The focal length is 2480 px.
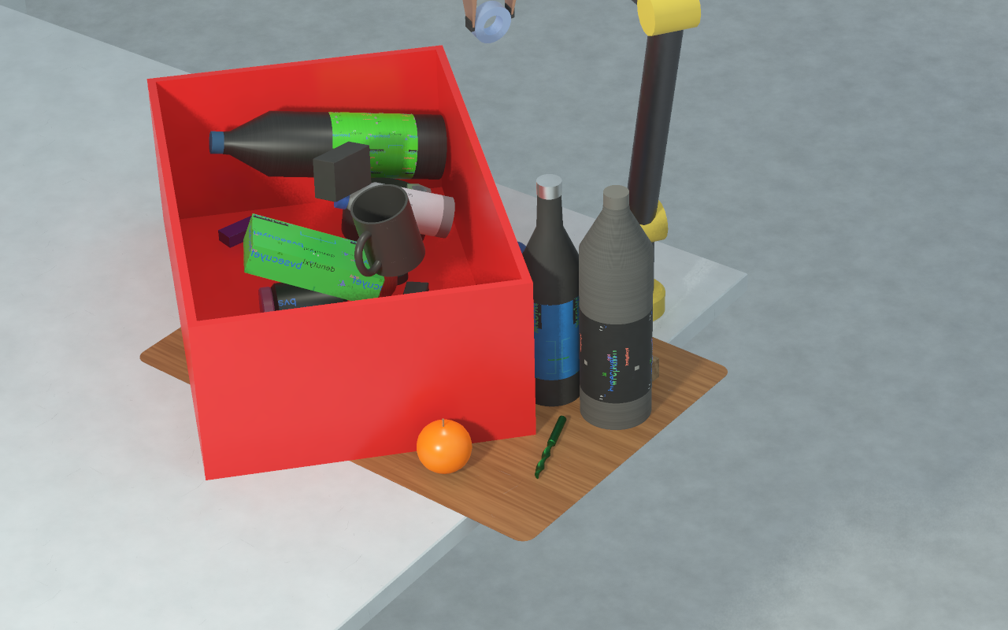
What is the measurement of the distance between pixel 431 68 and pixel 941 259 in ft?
5.901

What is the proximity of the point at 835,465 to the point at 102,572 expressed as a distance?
1850 millimetres

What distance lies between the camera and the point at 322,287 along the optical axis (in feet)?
10.121

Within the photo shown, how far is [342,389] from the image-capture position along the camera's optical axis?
2909 millimetres

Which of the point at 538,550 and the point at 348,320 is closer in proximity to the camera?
the point at 348,320

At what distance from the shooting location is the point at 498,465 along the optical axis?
116.27 inches

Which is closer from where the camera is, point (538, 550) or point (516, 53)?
point (538, 550)

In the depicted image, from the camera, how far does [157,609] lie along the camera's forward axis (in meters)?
2.752

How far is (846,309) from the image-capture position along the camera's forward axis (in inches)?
186.70

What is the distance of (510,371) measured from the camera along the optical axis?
9.654 ft

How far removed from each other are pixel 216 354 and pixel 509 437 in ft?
1.253

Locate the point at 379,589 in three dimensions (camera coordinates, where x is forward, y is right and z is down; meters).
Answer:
(2.772, -0.139, 0.306)

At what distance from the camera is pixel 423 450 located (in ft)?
9.564

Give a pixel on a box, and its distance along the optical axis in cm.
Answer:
(306, 259), 306.4 cm

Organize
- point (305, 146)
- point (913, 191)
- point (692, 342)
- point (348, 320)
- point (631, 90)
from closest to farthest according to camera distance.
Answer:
point (348, 320)
point (305, 146)
point (692, 342)
point (913, 191)
point (631, 90)

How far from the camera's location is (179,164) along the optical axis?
337.7 centimetres

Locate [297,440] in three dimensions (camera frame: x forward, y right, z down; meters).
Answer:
(2.937, -0.244, 0.149)

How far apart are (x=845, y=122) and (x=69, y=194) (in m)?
2.291
